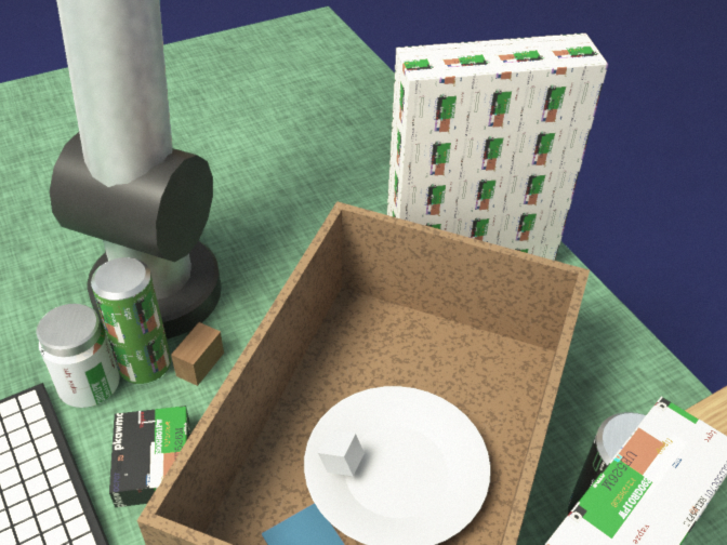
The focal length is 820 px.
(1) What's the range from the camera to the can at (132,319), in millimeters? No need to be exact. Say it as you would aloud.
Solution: Seven hundred forty-nine millimetres
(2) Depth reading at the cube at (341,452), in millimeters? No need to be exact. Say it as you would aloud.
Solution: Seven hundred eighteen millimetres
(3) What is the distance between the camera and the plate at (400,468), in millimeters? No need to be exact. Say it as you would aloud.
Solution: Seven hundred fifty-four millimetres
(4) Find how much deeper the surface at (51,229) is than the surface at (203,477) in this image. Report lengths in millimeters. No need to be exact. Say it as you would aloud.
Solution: Three hundred six millimetres
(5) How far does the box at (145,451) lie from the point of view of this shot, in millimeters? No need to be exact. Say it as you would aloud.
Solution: Seven hundred thirty-seven millimetres
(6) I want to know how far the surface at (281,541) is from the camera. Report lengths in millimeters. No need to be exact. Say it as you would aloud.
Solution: Seven hundred three millimetres
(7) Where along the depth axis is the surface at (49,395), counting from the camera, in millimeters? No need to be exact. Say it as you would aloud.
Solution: Eight hundred eleven millimetres
